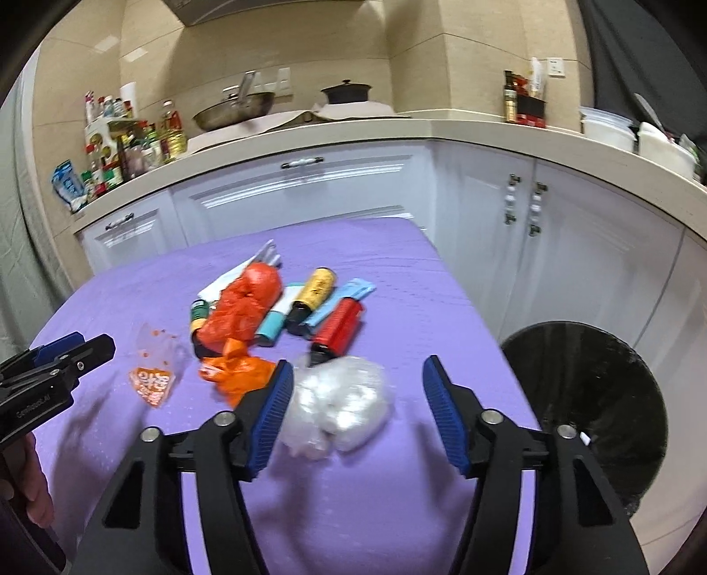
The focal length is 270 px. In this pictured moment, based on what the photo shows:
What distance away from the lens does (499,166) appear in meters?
0.512

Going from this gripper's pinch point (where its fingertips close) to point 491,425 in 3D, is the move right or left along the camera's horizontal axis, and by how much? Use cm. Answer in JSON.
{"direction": "right", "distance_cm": 3.8}

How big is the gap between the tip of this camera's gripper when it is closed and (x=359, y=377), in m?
0.011

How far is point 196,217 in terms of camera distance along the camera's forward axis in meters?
0.662

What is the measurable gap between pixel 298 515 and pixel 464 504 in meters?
0.087

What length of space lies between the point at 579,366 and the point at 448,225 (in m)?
0.629

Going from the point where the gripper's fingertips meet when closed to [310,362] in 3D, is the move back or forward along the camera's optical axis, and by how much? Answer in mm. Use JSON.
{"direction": "forward", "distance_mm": 45}

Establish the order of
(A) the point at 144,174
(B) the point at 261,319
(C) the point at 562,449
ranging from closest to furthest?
1. (C) the point at 562,449
2. (B) the point at 261,319
3. (A) the point at 144,174

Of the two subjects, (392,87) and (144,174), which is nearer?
(144,174)

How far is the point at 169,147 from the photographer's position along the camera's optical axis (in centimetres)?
72.6

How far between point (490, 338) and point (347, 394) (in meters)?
0.134

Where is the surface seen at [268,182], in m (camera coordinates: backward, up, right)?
(-0.677, 0.320, -0.247)

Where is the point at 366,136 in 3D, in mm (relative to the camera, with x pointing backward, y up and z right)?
(-663, 449, 25)

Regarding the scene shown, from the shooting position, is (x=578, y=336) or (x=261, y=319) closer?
(x=261, y=319)

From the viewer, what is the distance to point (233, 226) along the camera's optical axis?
71.2 cm

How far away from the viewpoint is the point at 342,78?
967 millimetres

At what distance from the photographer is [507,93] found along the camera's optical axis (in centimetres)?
63.7

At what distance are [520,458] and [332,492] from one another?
107mm

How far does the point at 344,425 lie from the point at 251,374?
65 mm

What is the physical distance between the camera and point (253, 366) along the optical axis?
15.1cm

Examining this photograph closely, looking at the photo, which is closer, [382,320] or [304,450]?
[304,450]

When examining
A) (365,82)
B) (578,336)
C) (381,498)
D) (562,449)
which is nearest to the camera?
(562,449)

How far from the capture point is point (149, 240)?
0.628 meters

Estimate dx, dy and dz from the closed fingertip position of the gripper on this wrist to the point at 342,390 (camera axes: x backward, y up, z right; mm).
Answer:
(-3, -10, -9)

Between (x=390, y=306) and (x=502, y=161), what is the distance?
50.8cm

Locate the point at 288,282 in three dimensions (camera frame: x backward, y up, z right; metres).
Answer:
(-0.290, 0.017, -0.075)

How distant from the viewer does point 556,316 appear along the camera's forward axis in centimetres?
46.9
